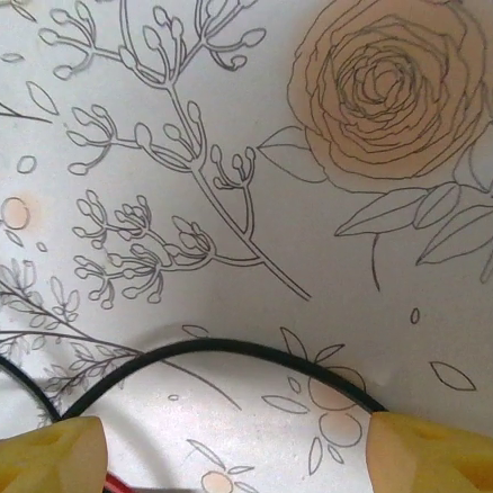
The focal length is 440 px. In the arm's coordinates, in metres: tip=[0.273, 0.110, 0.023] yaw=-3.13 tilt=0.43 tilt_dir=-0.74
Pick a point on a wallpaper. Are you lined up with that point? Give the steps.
Wallpaper: pixel (339, 182)
Going straight down, the gripper lands at: (255, 408)
Error right in the image ≈ 0.019 m
Error up in the image ≈ 0.054 m
Image right, in the arm's axes = (cos(yaw), sin(yaw)) = (cos(-3.13), sin(-3.13)) = (-1.000, -0.012)
Image up, in the arm's axes = (-sin(yaw), cos(yaw)) = (0.012, -1.000)
Move = error right × image right + error up × image up = 0.019 × (-1.000, -0.012) + 0.054 × (0.012, -1.000) = (-0.018, -0.054) m
New position = tip + move = (0.273, 0.110) + (-0.018, -0.054) = (0.255, 0.056) m
Length of the move = √((-0.018)² + (-0.054)²) = 0.057 m
Lined up (within 0.02 m)? 0.057 ≥ 0.02, so no
